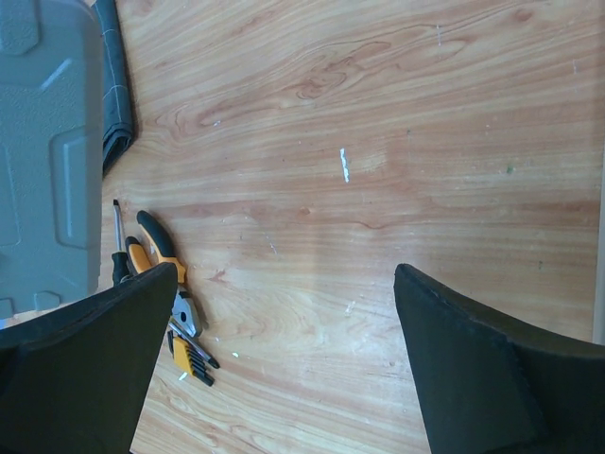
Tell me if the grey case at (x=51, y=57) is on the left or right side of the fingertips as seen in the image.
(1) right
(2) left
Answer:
(2)
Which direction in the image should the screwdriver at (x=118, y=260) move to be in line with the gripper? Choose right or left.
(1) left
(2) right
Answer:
(2)
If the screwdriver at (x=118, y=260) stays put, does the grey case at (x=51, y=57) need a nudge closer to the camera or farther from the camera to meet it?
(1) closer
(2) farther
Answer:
(2)
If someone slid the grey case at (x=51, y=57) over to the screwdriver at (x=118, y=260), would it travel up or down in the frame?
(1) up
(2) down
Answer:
(2)
